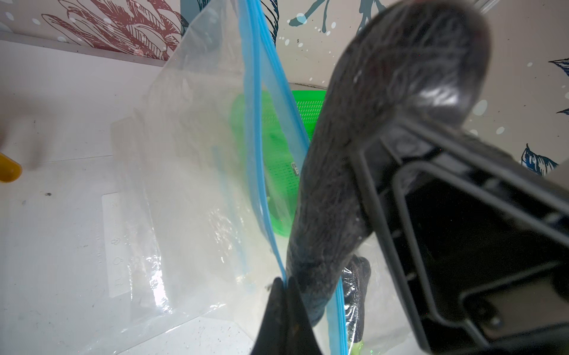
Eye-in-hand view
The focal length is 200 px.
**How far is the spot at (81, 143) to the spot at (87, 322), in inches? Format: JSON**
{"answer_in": 9.6}

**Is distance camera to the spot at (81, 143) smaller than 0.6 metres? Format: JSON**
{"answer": true}

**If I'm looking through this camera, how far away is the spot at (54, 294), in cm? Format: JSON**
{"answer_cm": 25.0}

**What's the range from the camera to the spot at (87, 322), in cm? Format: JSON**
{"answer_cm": 25.3}

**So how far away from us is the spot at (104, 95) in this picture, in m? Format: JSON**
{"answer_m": 0.363}

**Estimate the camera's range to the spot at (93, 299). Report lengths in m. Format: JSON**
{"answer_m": 0.263}

